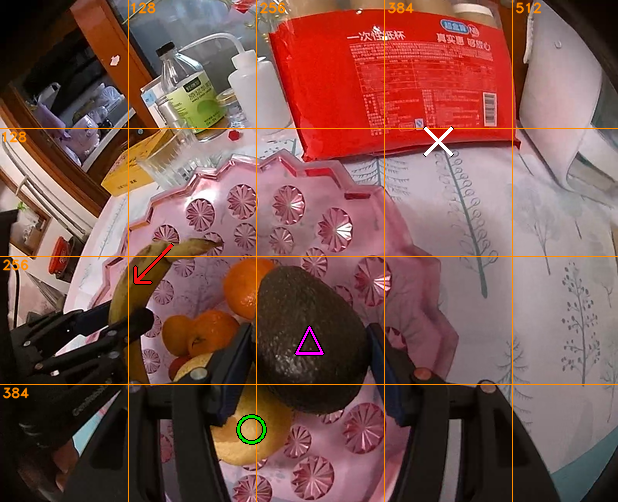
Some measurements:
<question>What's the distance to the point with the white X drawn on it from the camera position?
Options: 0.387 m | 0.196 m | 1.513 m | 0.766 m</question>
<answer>0.196 m</answer>
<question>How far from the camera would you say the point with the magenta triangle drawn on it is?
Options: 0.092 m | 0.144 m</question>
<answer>0.092 m</answer>
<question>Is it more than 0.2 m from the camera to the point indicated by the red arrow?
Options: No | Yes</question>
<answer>No</answer>
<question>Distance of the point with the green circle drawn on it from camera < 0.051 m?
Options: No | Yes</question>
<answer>No</answer>
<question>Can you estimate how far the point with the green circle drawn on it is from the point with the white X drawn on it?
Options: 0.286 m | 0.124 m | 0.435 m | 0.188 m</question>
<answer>0.286 m</answer>
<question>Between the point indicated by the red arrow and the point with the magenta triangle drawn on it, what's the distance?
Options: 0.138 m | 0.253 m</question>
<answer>0.138 m</answer>
